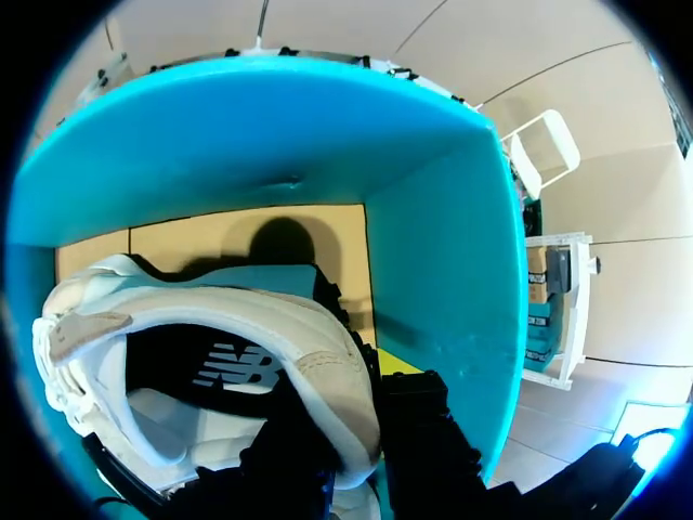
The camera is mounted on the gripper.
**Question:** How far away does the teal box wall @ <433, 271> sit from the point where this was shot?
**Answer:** About 4.9 inches

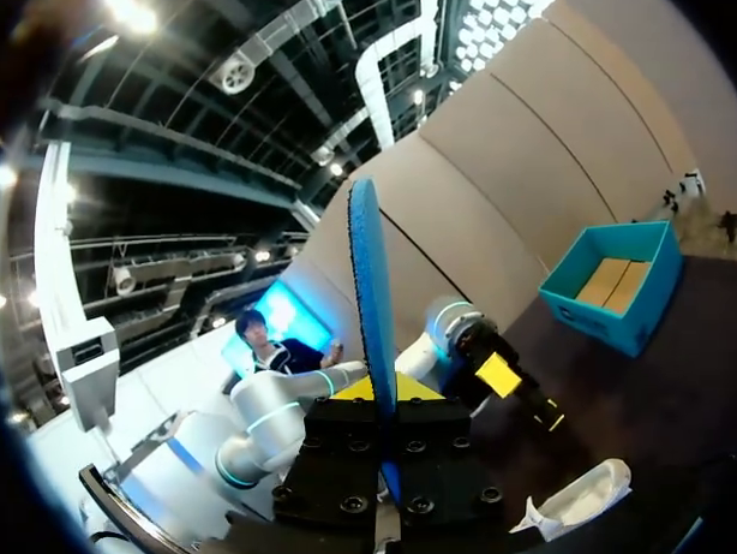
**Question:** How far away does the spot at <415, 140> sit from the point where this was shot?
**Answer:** About 68.1 inches

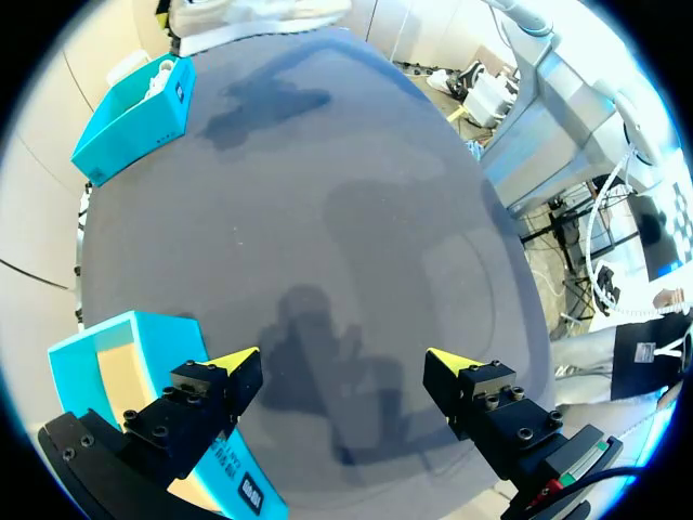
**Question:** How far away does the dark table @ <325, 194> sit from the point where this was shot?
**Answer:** About 14.2 inches

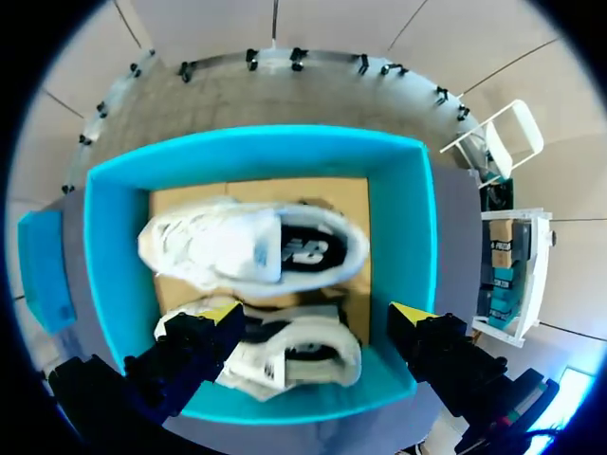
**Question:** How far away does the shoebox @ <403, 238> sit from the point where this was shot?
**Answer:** About 8.4 inches

